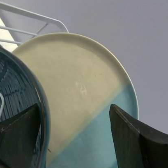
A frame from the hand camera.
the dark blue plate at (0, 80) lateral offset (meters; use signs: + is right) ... -0.075
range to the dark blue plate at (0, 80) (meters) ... 0.158
